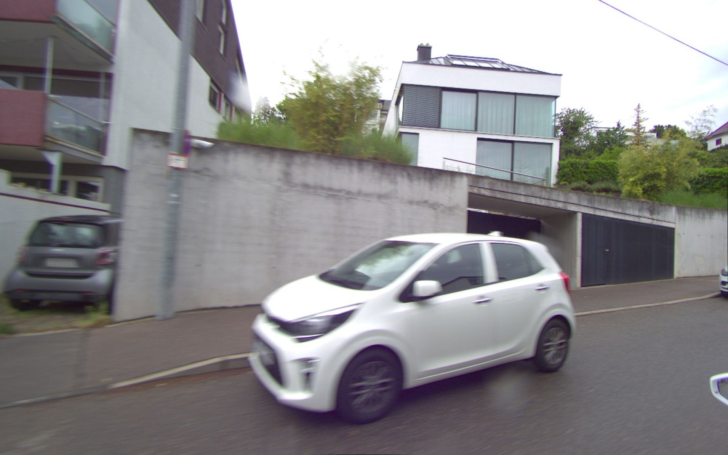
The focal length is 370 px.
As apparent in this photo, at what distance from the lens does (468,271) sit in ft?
12.4

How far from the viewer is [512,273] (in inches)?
157

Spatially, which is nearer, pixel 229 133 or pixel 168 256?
pixel 168 256

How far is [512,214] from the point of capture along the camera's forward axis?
519 inches

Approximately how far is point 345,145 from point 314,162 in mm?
1921

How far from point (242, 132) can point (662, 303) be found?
10.3m

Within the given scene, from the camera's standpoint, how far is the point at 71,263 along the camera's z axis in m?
5.80

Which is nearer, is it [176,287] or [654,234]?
[176,287]

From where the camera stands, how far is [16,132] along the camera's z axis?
796cm

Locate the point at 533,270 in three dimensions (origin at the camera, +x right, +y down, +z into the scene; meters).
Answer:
(1.89, 0.44, 4.22)

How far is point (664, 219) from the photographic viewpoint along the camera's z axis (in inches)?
551

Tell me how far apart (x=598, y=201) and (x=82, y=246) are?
13.6m

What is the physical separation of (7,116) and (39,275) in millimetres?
4597

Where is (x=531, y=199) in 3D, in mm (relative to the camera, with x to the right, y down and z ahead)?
(4695, -844, 10621)

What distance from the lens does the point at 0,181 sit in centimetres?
690

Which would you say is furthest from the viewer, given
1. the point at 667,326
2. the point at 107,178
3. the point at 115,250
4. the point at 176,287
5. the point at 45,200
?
the point at 107,178

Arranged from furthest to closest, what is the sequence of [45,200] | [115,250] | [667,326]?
[45,200] > [667,326] > [115,250]

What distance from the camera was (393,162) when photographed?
916 centimetres

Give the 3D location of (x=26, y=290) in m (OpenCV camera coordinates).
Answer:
(-5.16, 0.87, 5.66)

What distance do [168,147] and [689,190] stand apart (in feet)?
79.9

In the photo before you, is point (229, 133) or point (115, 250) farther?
point (229, 133)

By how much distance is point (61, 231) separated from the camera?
5977mm

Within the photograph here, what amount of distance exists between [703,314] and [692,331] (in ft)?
7.30
